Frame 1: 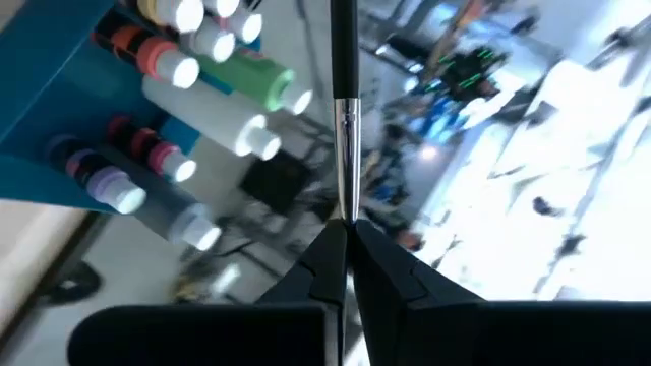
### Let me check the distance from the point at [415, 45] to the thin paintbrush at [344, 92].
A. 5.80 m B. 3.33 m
B.

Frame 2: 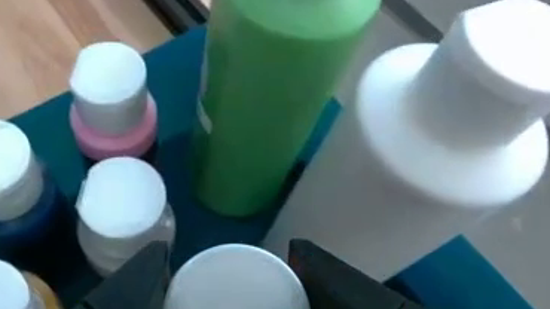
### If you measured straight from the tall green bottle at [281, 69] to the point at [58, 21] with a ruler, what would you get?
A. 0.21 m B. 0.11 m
A.

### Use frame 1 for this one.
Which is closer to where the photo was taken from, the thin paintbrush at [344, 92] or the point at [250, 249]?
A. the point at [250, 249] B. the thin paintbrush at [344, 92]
B.

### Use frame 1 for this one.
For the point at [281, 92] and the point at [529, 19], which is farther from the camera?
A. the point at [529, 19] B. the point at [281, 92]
A.

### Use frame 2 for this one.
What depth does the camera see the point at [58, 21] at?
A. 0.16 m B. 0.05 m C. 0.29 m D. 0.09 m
C.

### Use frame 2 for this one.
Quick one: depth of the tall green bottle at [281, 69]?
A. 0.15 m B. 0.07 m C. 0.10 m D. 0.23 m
A.

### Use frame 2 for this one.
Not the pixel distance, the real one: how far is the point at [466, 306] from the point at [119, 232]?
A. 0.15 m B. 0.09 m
A.

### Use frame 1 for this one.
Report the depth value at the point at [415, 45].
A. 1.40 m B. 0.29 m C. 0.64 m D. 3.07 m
D.

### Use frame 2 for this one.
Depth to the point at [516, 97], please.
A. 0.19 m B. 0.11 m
B.

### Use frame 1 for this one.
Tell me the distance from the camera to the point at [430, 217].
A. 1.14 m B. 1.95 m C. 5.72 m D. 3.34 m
D.

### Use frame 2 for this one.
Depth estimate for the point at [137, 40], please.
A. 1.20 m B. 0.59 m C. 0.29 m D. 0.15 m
C.

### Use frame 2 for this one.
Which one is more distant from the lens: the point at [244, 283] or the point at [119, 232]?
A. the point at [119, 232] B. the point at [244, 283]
A.

